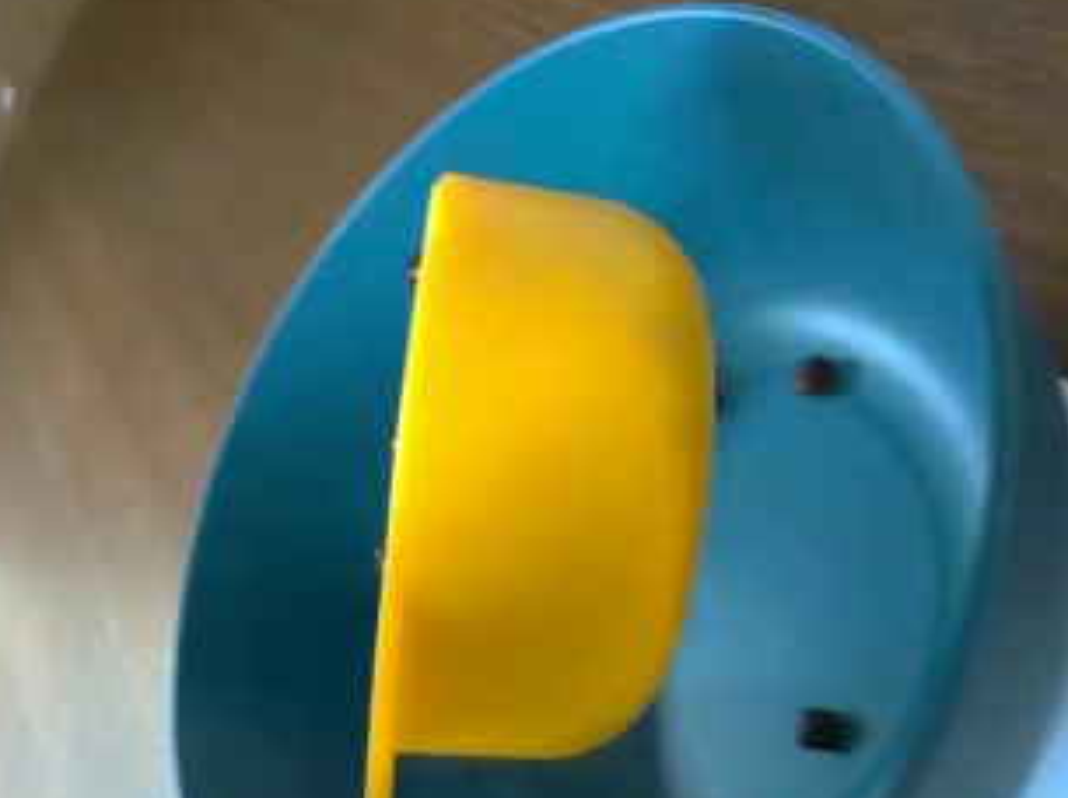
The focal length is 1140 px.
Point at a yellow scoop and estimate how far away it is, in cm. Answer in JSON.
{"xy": [555, 435], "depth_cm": 10.4}
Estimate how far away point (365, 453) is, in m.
0.255
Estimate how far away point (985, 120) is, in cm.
24.6
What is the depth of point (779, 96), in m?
0.171
